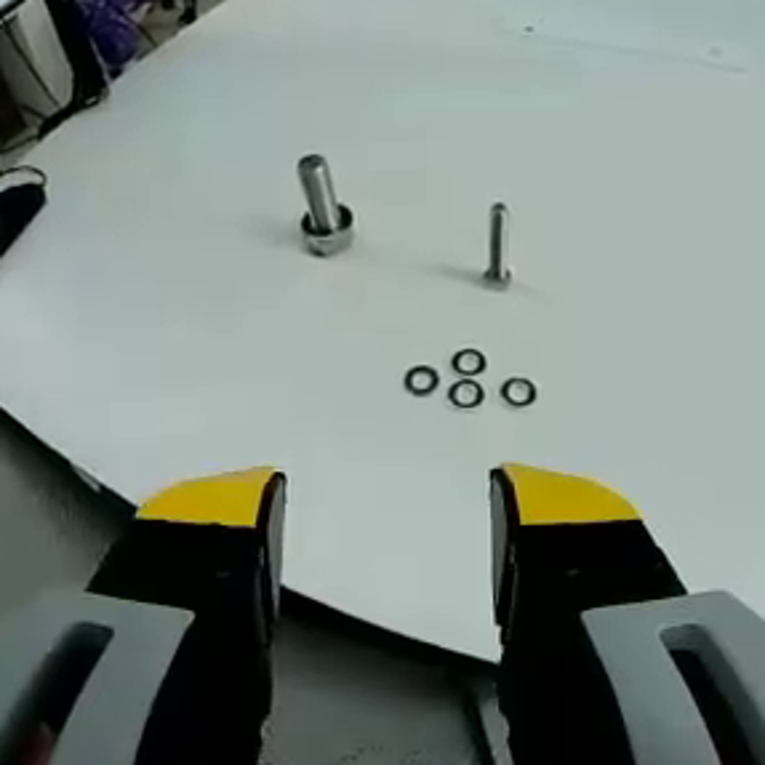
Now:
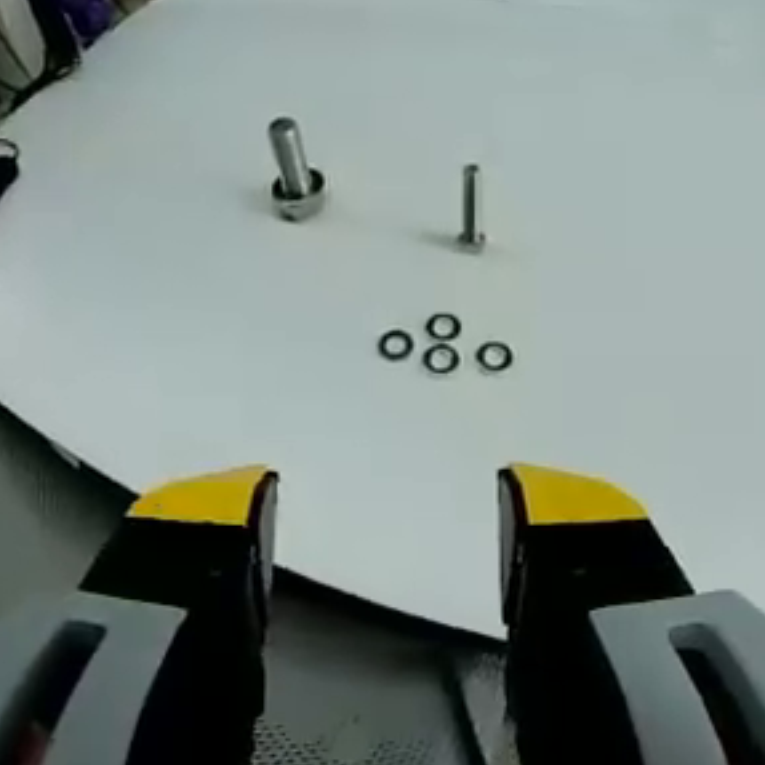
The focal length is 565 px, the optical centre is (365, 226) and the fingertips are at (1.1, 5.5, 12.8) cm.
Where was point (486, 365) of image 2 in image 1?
[510, 400]
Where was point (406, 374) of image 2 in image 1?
[431, 409]
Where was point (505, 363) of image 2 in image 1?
[528, 399]
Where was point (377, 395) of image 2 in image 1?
[401, 429]
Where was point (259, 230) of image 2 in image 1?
[287, 264]
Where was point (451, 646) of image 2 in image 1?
[468, 674]
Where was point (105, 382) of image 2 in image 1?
[130, 410]
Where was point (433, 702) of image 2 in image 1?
[451, 729]
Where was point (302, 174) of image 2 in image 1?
[331, 210]
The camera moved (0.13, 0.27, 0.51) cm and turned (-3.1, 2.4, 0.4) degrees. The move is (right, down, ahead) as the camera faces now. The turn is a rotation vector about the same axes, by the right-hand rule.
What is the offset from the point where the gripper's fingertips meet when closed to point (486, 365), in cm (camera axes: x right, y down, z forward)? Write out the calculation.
Match in image 1: (510, 400)
Lens distortion: small
Without the rotation = (510, 400) rotated by (3.1, -2.4, -0.4) degrees = (484, 365)
Parallax in x = 484 − 486 = -2 px, too small to triangulate
Depth ≈ 28.1 cm
Right of the camera ≈ 6.2 cm
Down from the camera ≈ 7.1 cm
Offset = (right, down, depth) − fingertips = (6.2, 7.1, 28.1) − (1.1, 5.5, 12.8) = (5.1, 1.6, 15.3) cm
Would the fingertips close on that exact spot? no
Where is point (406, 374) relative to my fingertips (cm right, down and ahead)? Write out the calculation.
Match in image 1: (431, 409)
Lens distortion: small
Without the rotation = (431, 409) rotated by (3.1, -2.4, -0.4) degrees = (407, 375)
Parallax in x = 407 − 406 = 1 px, too small to triangulate
Depth ≈ 28.4 cm
Right of the camera ≈ 2.1 cm
Down from the camera ≈ 7.6 cm
Offset = (right, down, depth) − fingertips = (2.1, 7.6, 28.4) − (1.1, 5.5, 12.8) = (1.0, 2.1, 15.6) cm
Would the fingertips close on that exact spot? no
